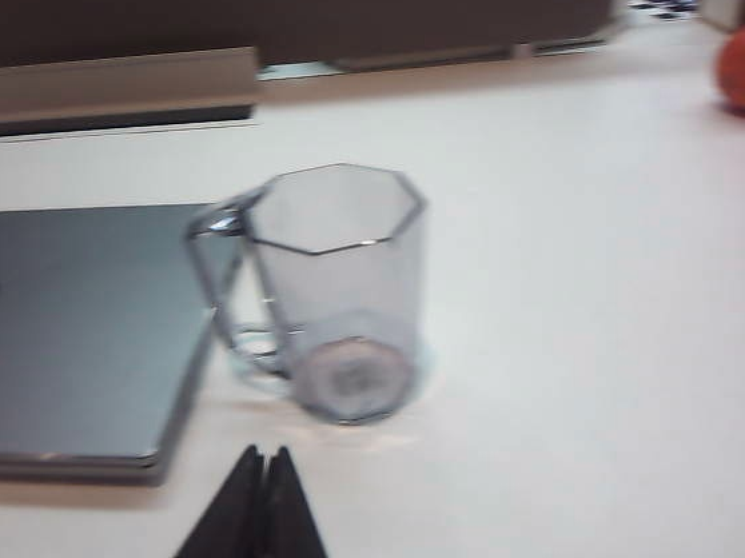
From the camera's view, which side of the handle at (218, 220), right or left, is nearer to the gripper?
right
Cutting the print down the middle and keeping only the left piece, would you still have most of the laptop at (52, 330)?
yes
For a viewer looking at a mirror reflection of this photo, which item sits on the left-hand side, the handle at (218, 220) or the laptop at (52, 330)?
the handle
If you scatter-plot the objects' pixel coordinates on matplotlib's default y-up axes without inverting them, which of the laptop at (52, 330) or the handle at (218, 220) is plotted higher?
the laptop
